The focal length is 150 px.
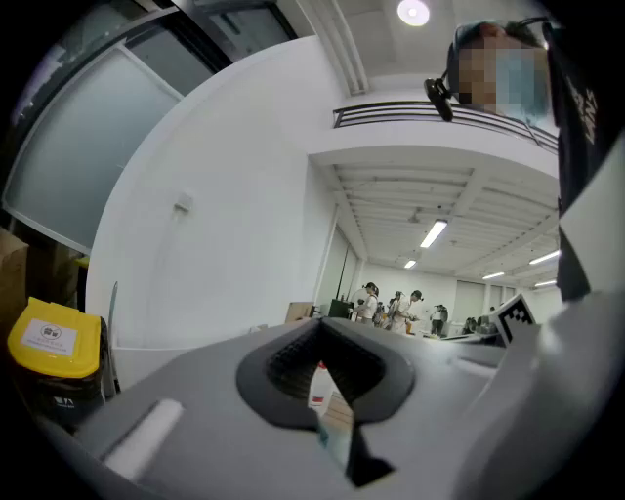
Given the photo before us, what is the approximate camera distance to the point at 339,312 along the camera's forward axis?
292.6 cm

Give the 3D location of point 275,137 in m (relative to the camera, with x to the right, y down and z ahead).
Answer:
(-0.368, -1.027, 1.150)

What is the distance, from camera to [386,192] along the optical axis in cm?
224.4

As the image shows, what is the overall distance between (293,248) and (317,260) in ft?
2.30

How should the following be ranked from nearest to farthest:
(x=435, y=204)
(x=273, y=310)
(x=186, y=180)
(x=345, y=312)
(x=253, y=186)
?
(x=186, y=180) → (x=253, y=186) → (x=273, y=310) → (x=435, y=204) → (x=345, y=312)

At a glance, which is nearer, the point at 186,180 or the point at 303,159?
the point at 186,180

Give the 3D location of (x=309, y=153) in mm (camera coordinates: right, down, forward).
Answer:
(-80, -1154, 1622)

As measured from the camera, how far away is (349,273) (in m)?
5.00

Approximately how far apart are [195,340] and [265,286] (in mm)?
727

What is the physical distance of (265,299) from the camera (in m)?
1.34

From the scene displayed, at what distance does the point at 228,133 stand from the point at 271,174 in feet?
1.66

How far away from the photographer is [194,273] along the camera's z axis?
29.69 inches

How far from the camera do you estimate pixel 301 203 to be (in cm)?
167.6

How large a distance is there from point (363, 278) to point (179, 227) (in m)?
6.57

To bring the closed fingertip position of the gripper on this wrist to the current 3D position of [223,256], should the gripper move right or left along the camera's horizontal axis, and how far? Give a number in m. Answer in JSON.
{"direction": "left", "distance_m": 0.650}

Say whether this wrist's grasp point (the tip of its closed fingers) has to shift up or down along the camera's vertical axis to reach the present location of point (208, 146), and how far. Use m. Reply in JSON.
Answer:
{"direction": "up", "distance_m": 0.687}

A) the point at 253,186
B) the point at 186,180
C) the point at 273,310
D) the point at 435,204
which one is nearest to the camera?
the point at 186,180

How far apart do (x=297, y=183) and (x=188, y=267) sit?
130.8 cm

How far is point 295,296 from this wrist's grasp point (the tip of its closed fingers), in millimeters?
1820

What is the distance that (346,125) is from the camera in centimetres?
181.3

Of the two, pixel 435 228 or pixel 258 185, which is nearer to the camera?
pixel 258 185

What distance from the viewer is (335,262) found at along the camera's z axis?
141.89 inches

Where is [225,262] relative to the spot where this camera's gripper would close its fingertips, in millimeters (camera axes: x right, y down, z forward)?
(-647, 49, 831)

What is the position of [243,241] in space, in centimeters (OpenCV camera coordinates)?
(-55.2, -4.7, 106.2)

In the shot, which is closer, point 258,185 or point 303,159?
point 258,185

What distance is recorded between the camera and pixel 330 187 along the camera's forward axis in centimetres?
227.0

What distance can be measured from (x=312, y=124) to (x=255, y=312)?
7.586ft
